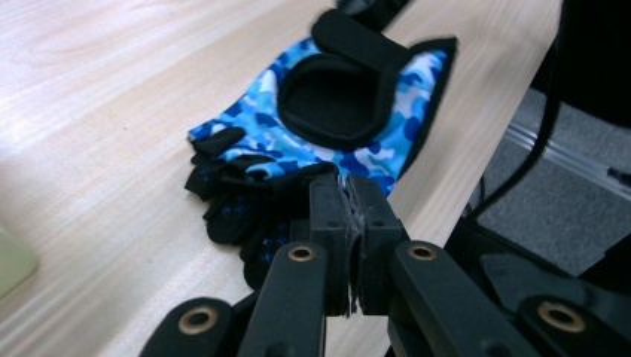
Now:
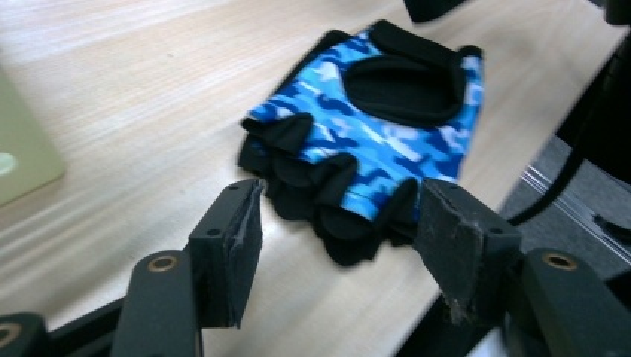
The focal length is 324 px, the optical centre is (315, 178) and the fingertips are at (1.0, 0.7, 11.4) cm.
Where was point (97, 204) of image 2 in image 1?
[72, 290]
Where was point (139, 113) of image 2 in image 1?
[101, 193]
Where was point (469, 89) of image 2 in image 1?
[400, 101]
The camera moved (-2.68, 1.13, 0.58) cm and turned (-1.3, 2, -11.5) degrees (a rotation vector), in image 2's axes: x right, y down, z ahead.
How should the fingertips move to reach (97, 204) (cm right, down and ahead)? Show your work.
In image 1: (72, 290)
Lens distortion: small
With the camera's turn undone = (72, 290) rotated by (1.3, -2, 11.5) degrees = (38, 232)
Parallax in x = 38 - 97 = -59 px
Pixels from centre = 38 - 315 = -277 px
Depth = (focal length * move right - pixels from centre * move ahead) / parallax = (324 * (-2.68) - (-277) * 0.58) / (-59) = (-868.32 - (-160.66)) / (-59) = -707.66 / (-59) = 12.0 cm
Right of the camera = (x - centre x) * depth / focal length = (97 - 315) * 12.0 / 324 = -8.1 cm
Down from the camera = (y - centre y) * depth / focal length = (204 - 178) * 12.0 / 324 = 1.0 cm
From the fingertips = (right, down, depth) - fingertips = (-8.1, 1.0, 12.0) - (1.0, 0.7, 11.4) = (-9.1, 0.3, 0.6) cm
Would closing now pinch that exact spot? no
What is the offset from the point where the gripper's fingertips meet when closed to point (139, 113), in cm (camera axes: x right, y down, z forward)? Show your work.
In image 1: (101, 193)
Lens distortion: small
With the camera's turn undone = (101, 193) rotated by (1.3, -2, 11.5) degrees = (86, 141)
Parallax in x = 86 - 139 = -53 px
Pixels from centre = 86 - 315 = -229 px
Depth = (focal length * move right - pixels from centre * move ahead) / parallax = (324 * (-2.68) - (-229) * 0.58) / (-53) = (-868.32 - (-132.82)) / (-53) = -735.5 / (-53) = 13.9 cm
Right of the camera = (x - centre x) * depth / focal length = (139 - 315) * 13.9 / 324 = -7.6 cm
Down from the camera = (y - centre y) * depth / focal length = (113 - 178) * 13.9 / 324 = -2.8 cm
From the fingertips = (right, down, depth) - fingertips = (-7.6, -2.8, 13.9) - (1.0, 0.7, 11.4) = (-8.6, -3.5, 2.5) cm
Would closing now pinch that exact spot? no
